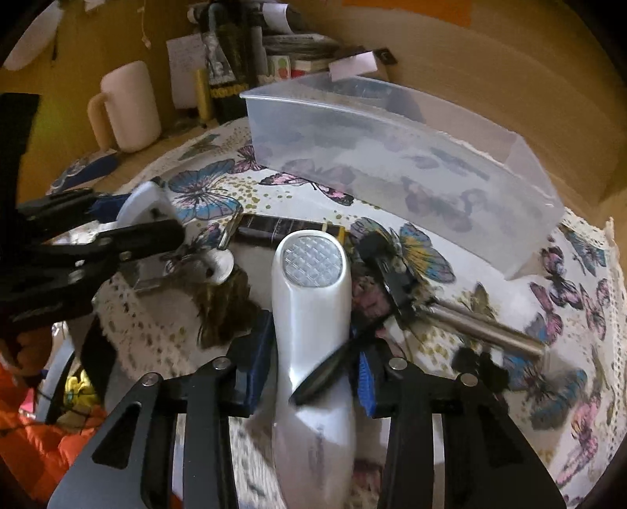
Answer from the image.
Query: Say the depth of the point at (x=250, y=198).
A. 188 mm
B. 289 mm
Result: A
Query: Say the depth of the point at (x=292, y=452).
A. 70 mm
B. 114 mm
C. 43 mm
Result: A
Query: Say the depth of the point at (x=446, y=310).
A. 80 mm
B. 123 mm
Result: B
